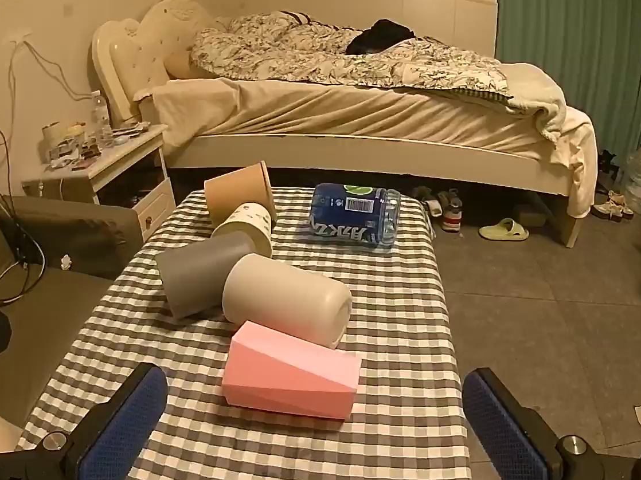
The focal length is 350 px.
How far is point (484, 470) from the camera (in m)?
0.650
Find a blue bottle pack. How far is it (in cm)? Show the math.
Position in the image: (347, 212)
Opposite edges: (311, 209), (398, 219)
Size in pixels = sqrt((398 - 311)^2 + (219 - 209)^2) = 88 px
Actual size: about 11.0 cm
Depth = focal length * actual size / size in pixels = 350 * 11.0 / 88 = 43.8 cm
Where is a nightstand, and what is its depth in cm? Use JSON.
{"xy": [131, 163], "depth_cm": 108.9}
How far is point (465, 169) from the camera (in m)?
1.238
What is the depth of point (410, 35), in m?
1.571
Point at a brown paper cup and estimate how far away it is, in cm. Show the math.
Position in the image: (248, 184)
Opposite edges: (206, 204), (272, 191)
Size in pixels = sqrt((272 - 206)^2 + (204 - 191)^2) = 67 px
Actual size: about 8.9 cm
Depth = focal length * actual size / size in pixels = 350 * 8.9 / 67 = 46.5 cm
